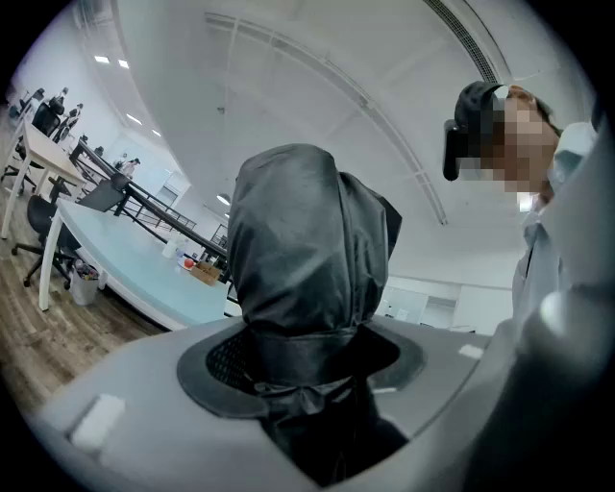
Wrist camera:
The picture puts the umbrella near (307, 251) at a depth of 88 mm.
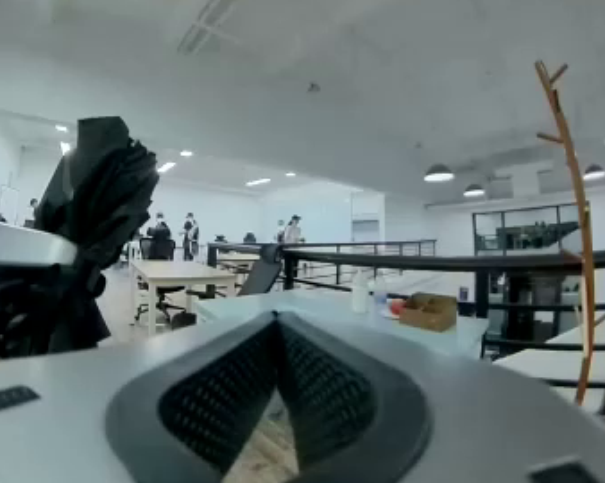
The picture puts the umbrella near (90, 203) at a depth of 170 mm.
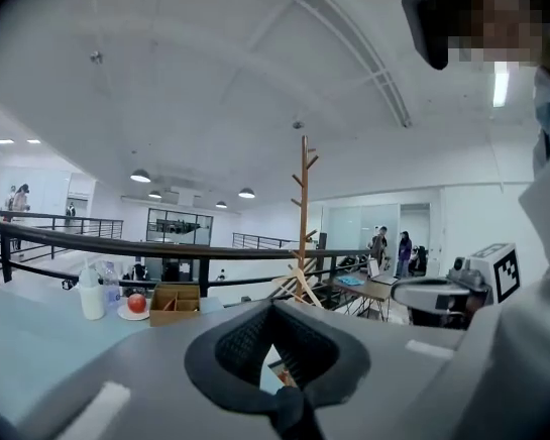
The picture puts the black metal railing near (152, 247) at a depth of 698 mm.
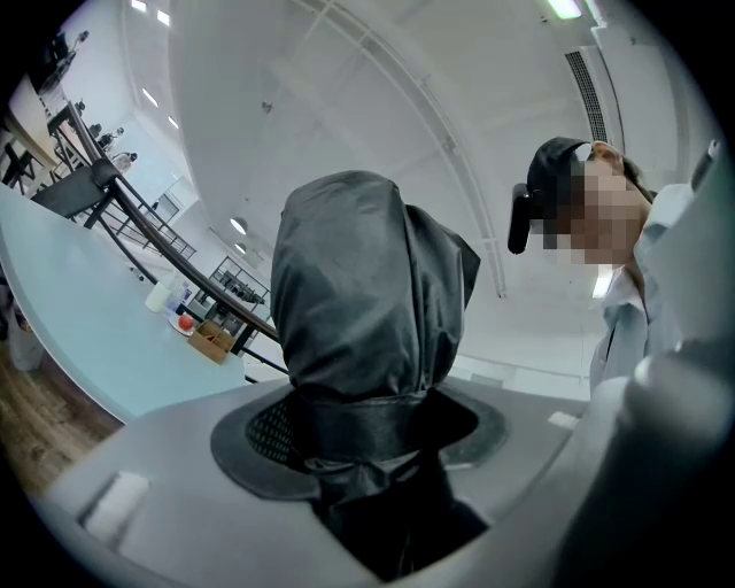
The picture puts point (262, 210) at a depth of 4476 mm.
